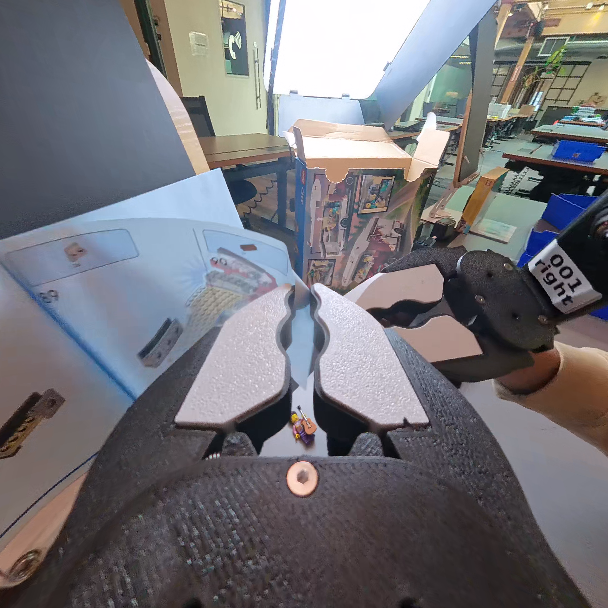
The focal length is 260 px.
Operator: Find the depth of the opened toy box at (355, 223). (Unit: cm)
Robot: 43.8cm from the camera.
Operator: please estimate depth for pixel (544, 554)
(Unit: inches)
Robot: Roughly 1.7in from the viewpoint.
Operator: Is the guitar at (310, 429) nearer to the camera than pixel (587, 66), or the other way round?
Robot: The guitar at (310, 429) is nearer the lens.
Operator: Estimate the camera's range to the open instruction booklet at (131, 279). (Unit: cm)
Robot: 15.4cm or so.
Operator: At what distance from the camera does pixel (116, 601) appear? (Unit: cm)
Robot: 3.6cm, roughly.
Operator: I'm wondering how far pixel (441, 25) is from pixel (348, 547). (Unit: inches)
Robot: I get 21.1in.
